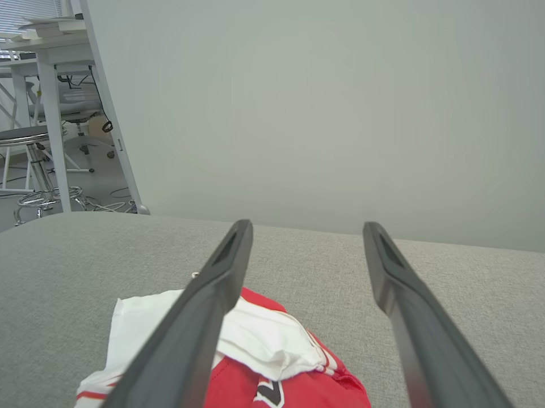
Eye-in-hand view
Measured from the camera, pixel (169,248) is 17.4 inches away.
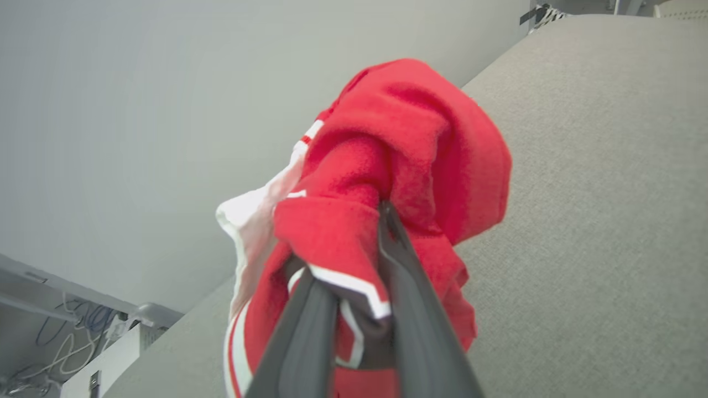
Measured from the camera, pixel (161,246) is 21.5 inches away.
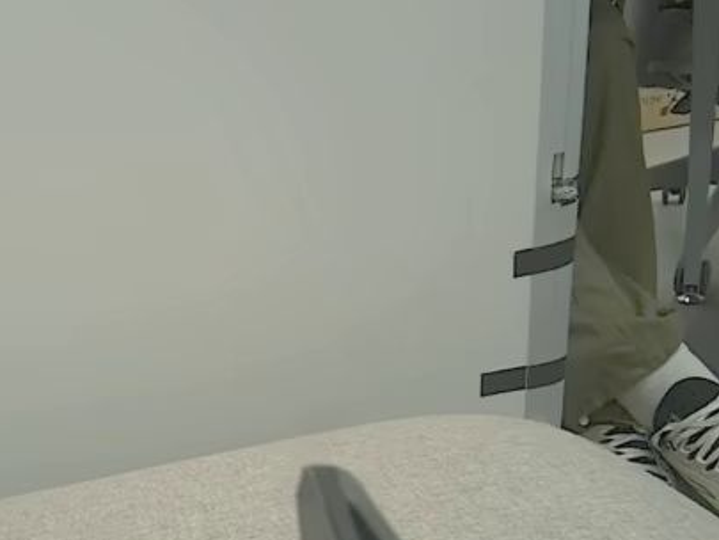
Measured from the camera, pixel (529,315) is 28.6 inches away.
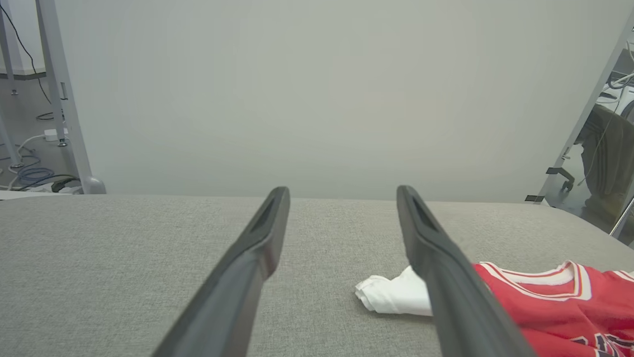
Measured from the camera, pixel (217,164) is 25.8 inches away.
